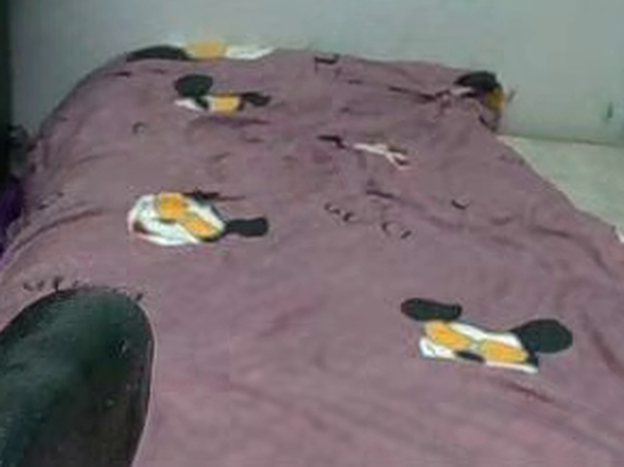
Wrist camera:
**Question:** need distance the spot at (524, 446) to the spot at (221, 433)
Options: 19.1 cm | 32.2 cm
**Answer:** 19.1 cm

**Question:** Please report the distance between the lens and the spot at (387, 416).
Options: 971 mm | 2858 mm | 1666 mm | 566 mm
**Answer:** 566 mm

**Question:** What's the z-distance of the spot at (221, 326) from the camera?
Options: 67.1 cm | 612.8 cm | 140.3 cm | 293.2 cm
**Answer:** 67.1 cm

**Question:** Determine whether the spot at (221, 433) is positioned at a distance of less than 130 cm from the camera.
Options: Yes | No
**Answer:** Yes

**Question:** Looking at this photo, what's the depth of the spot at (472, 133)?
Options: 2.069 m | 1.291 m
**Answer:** 1.291 m

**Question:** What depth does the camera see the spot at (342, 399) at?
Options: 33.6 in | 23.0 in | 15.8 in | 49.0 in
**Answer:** 23.0 in

